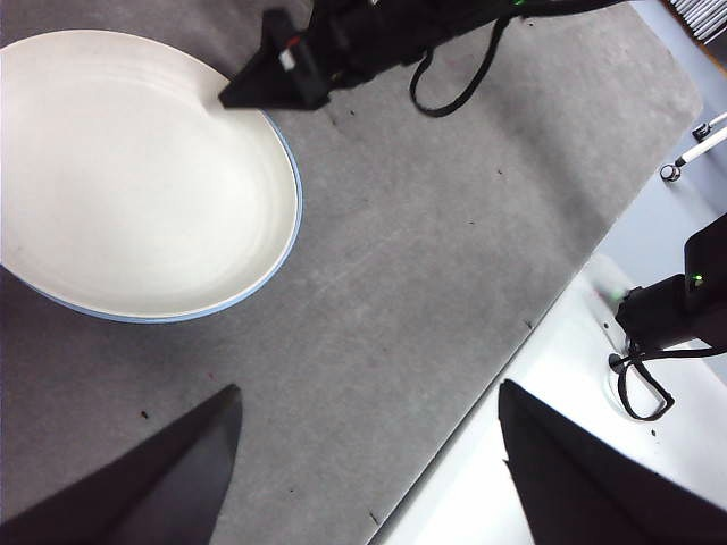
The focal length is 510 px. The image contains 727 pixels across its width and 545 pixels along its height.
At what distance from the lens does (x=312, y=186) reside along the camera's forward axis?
41.8cm

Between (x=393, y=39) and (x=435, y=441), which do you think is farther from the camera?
(x=435, y=441)

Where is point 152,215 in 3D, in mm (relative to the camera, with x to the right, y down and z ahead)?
(-134, -36, 316)

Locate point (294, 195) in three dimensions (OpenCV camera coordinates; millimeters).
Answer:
(-50, -50, 334)

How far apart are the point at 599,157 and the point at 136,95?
51.6cm

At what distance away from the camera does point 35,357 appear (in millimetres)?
287

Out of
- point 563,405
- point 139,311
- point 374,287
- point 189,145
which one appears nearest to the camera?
point 139,311

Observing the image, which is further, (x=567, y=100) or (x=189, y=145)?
(x=567, y=100)

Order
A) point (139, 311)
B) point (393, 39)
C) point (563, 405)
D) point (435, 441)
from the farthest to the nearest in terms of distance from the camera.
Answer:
point (563, 405), point (435, 441), point (393, 39), point (139, 311)

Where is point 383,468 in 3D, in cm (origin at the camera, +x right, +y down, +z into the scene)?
(0.8, 13.5, 35.6)

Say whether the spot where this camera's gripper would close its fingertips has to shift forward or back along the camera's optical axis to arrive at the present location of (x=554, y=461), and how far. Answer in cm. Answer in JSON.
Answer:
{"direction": "back", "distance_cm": 3.3}

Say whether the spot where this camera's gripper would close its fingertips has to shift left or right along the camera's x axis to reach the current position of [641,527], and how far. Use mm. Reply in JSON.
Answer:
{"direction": "right", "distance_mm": 34}

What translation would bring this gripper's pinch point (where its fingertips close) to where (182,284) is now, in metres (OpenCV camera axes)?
(-0.112, -0.023, 0.180)

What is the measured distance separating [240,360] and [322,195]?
5.96 inches

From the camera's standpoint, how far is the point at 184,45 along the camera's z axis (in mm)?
412

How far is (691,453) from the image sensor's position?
1.643 feet

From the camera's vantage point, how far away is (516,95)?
1.949 feet

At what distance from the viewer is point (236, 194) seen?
1.122ft

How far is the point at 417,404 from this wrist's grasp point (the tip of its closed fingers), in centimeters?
27.5

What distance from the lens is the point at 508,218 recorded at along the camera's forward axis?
1.675ft

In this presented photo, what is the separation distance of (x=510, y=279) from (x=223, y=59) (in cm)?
31.4

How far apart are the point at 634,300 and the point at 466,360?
20.3 cm

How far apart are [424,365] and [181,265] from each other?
0.20m

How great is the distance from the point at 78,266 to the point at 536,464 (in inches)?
10.44

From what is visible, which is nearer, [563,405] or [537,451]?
[537,451]

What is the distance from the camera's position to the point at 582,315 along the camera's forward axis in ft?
1.66

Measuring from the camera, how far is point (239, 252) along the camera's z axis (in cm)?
32.3
